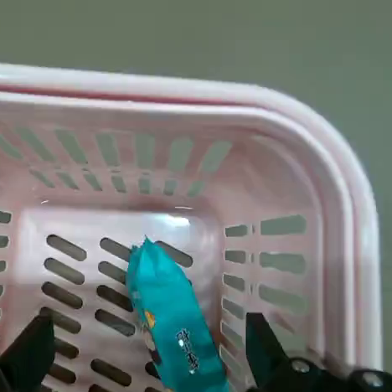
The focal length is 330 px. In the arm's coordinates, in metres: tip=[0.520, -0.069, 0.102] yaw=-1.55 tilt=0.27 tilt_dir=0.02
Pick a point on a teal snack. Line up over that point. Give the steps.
Teal snack: at (172, 326)
Where the gripper would land: (156, 300)
Gap right in the picture ≈ 0.011 m
Gap up in the picture ≈ -0.016 m
Picture right, in the arm's axes = (cos(yaw), sin(yaw)) = (cos(-1.55), sin(-1.55)) = (0.021, -1.000)
Picture up, in the arm's axes = (-sin(yaw), cos(yaw)) = (1.000, 0.021)
Move = gap right * picture right + gap up * picture up = 0.011 * (0.021, -1.000) + (-0.016) * (1.000, 0.021) = (-0.016, -0.011) m
Target = tip + move = (0.520, -0.069) + (-0.016, -0.011) = (0.504, -0.080) m
Distance to move = sqrt((-0.016)^2 + (-0.011)^2) = 0.019 m
Already lined up (within 0.02 m)? 0.019 < 0.02, so yes
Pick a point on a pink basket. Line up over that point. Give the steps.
Pink basket: at (302, 210)
Where the gripper would land: (156, 300)
Gap right in the picture ≈ 0.058 m
Gap up in the picture ≈ 0.045 m
Picture right, in the arm's axes = (cos(yaw), sin(yaw)) = (cos(-1.55), sin(-1.55)) = (0.021, -1.000)
Picture up, in the arm's axes = (-sin(yaw), cos(yaw)) = (1.000, 0.021)
Move = gap right * picture right + gap up * picture up = 0.058 * (0.021, -1.000) + 0.045 * (1.000, 0.021) = (0.046, -0.057) m
Target = tip + move = (0.520, -0.069) + (0.046, -0.057) = (0.566, -0.126) m
Distance to move = sqrt(0.046^2 + (-0.057)^2) = 0.073 m
Already lined up (within 0.02 m)? 0.073 >= 0.02, so no
